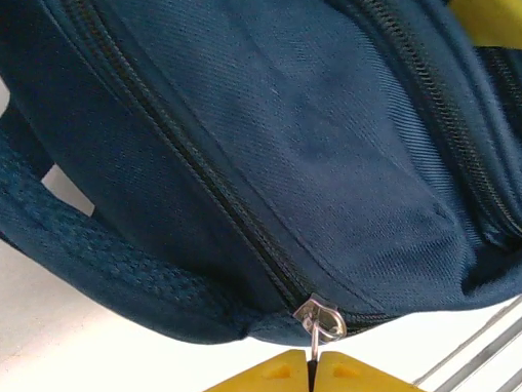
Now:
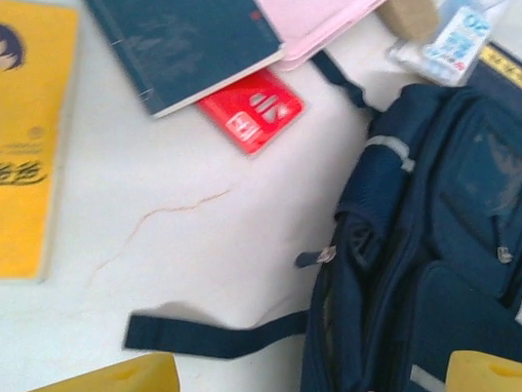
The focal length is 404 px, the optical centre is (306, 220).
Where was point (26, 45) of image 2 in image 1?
out of view
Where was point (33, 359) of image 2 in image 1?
out of view
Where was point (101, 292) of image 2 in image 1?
out of view
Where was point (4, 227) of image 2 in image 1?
out of view
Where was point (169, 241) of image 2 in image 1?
out of view
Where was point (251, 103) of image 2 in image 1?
out of view
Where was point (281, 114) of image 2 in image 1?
out of view
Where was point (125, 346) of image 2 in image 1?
out of view
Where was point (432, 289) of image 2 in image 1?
out of view
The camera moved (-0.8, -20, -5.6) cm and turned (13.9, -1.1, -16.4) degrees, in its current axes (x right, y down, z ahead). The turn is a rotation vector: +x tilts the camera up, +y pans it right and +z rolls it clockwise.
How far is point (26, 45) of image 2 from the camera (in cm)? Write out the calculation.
In image 1: out of view, so can't triangulate
Depth ≈ 30.3 cm
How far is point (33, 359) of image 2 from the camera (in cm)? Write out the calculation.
In image 1: out of view, so can't triangulate
Depth ≈ 26.6 cm
